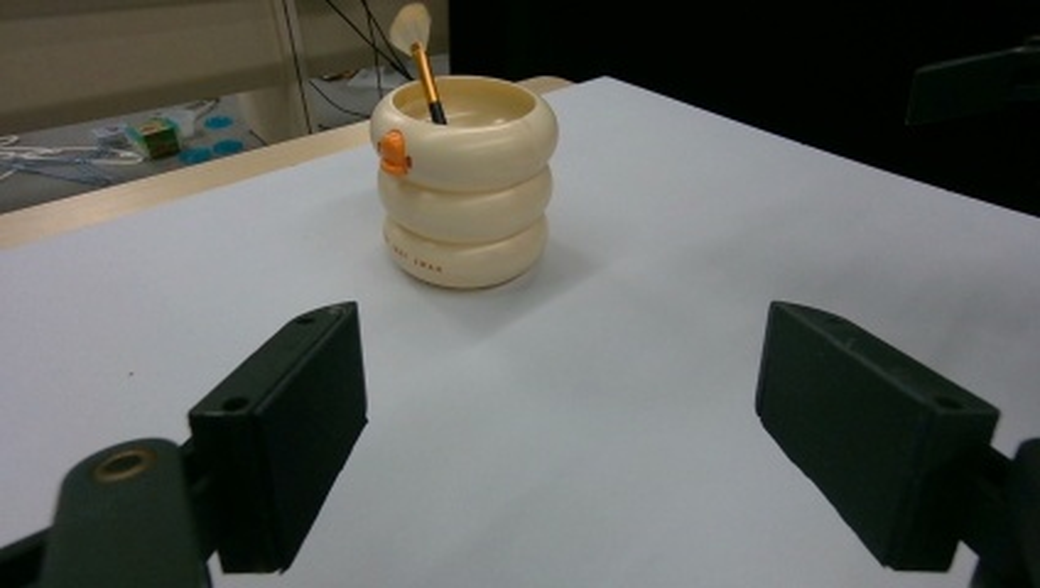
The cup seen at column 464, row 167 is roughly 0.095 metres across.
The range from the camera to the makeup brush is 0.300 metres.
Measured from the camera, the cup seen at column 464, row 167 is 0.262 metres away.
